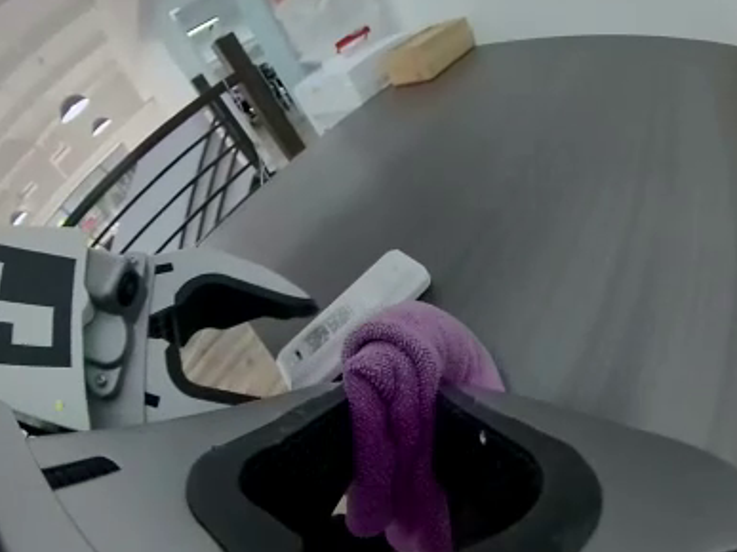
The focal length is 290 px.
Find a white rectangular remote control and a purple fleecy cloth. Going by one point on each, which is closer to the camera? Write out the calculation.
White rectangular remote control: pixel (309, 360), depth ~ 18.7 cm
Purple fleecy cloth: pixel (414, 347), depth ~ 9.7 cm
Compare the depths: 9.7 < 18.7
Answer: purple fleecy cloth
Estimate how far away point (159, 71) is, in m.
2.936
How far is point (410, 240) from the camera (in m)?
0.261
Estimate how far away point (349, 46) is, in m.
0.665
